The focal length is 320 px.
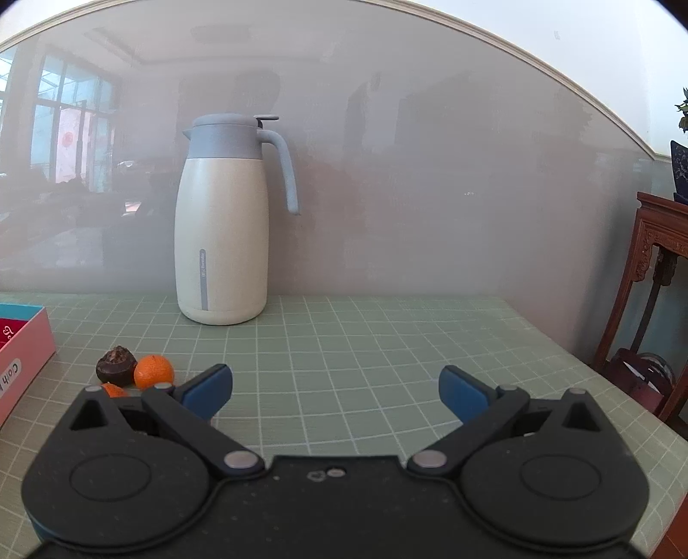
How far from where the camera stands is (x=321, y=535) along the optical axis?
0.039 m

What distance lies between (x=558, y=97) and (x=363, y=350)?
0.706 metres

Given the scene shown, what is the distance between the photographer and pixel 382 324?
439 mm

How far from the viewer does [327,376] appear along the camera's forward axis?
1.046ft

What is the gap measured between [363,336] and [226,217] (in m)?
0.221

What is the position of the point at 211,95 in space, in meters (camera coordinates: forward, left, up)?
(0.388, 0.191, 0.298)

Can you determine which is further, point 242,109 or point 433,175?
point 433,175

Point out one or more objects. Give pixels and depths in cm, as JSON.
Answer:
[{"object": "worktop", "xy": [365, 344], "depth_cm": 38.7}, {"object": "tangerine", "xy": [154, 372], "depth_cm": 23.6}, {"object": "jug", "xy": [221, 236], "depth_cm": 35.0}]

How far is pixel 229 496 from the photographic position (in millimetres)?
45

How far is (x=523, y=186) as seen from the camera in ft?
1.810

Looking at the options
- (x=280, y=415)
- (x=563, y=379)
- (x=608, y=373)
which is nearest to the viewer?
(x=280, y=415)

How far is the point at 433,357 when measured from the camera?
0.372 m

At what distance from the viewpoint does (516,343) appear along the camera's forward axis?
0.416m

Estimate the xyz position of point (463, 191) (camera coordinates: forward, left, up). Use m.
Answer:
(0.529, -0.226, 0.184)

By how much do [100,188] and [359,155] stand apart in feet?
1.397

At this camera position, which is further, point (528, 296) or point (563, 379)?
point (528, 296)

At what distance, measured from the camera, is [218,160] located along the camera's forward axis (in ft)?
1.070

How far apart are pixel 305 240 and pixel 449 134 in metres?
0.312
